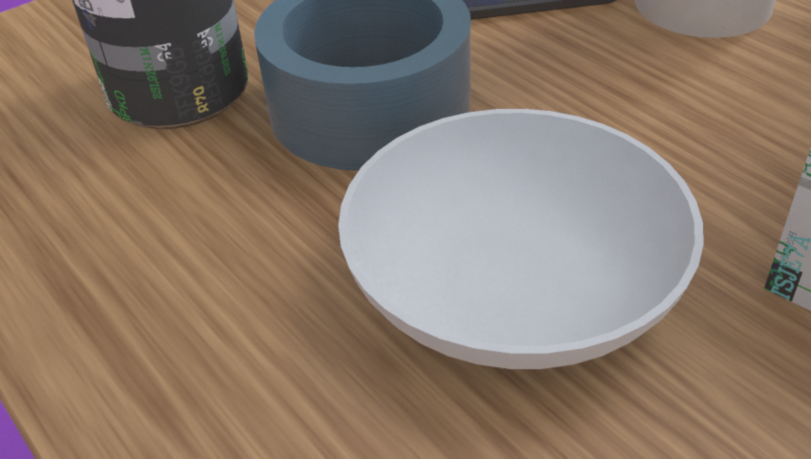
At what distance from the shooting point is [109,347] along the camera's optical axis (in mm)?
341

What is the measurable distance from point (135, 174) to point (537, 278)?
0.645ft

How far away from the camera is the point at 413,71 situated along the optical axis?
38.5 cm

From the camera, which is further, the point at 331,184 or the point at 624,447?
the point at 331,184

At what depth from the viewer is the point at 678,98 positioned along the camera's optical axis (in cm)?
44.3

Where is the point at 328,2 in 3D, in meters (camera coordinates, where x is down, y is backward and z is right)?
(-0.114, -0.446, -0.039)

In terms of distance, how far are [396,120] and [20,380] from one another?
7.32 inches

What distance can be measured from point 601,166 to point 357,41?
6.29 inches

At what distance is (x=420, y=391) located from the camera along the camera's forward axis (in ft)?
1.046

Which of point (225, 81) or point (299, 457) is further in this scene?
point (225, 81)

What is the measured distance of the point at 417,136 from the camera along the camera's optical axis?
1.221 ft

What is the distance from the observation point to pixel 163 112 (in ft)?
1.418

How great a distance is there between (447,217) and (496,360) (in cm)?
10.0

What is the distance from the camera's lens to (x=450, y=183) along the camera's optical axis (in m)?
0.382

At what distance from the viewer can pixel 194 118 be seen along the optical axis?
0.438 metres

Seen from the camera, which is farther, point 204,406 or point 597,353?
point 204,406

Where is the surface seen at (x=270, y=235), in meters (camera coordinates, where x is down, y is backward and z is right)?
(0.003, -0.383, -0.058)

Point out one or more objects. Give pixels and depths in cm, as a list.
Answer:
- bowl (520, 237): 36.9 cm
